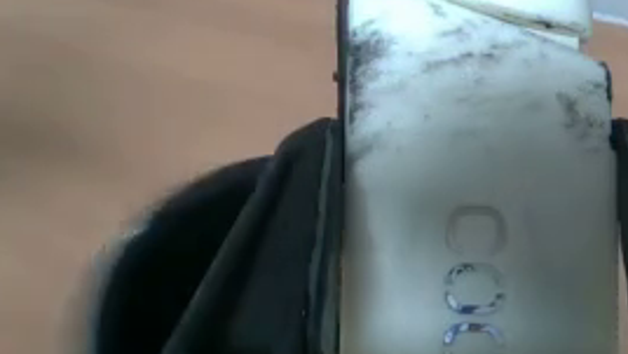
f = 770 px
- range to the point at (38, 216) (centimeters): 65.0
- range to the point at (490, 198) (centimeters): 13.2
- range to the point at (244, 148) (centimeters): 67.6
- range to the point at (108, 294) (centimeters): 31.2
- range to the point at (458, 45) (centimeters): 14.4
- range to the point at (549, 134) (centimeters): 13.4
